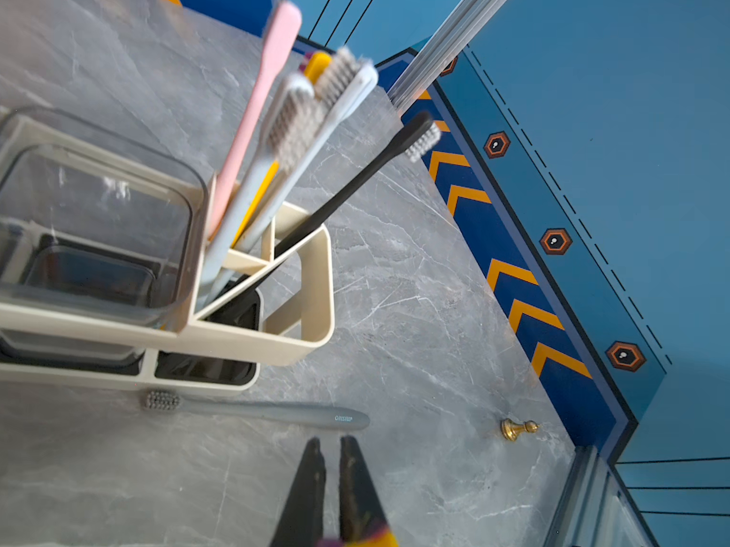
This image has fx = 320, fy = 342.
What's the camera depth reading for the small gold pawn at x=518, y=429? No need to be exact. -> Around 17 inches.
What's the camera depth reading for the spot at pixel x=580, y=196? No need to be exact. -> Around 22 inches.
What's the camera depth reading for the bristles at x=163, y=401? No need to be exact. -> Around 8 inches.
What's the camera depth reading for the grey toothbrush at x=273, y=412? No need to be exact. -> Around 9 inches.
What's the camera depth reading for the spot at pixel x=163, y=401? No need to be exact. -> Around 8 inches.
What's the camera depth reading for the spot at pixel x=530, y=14? No need to be exact. -> Around 23 inches.
